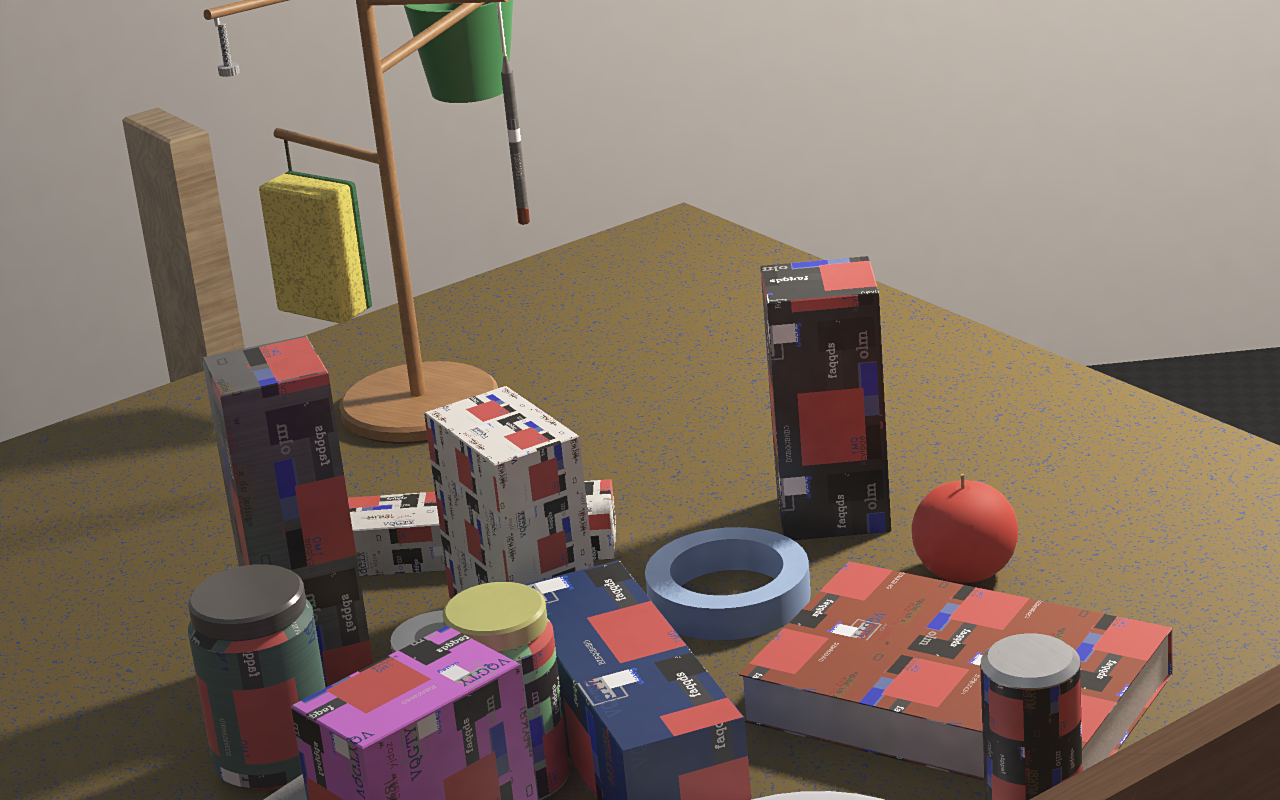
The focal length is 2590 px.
What is the distance between the camera and the bolt near (227, 65)? About 1.78 m.
Find the distance between the spot at (310, 368) and the camera. About 1.59 m.
0.7 m — is the box near (827, 397) closer than that to the camera? Reply YES or NO. NO.
For this image, determine the depth of the spot at (691, 442). About 1.95 m.
What's the camera's distance to the spot at (422, 282)? About 3.98 m.
At what distance from the camera does the spot at (478, 149) appear? About 3.90 m.
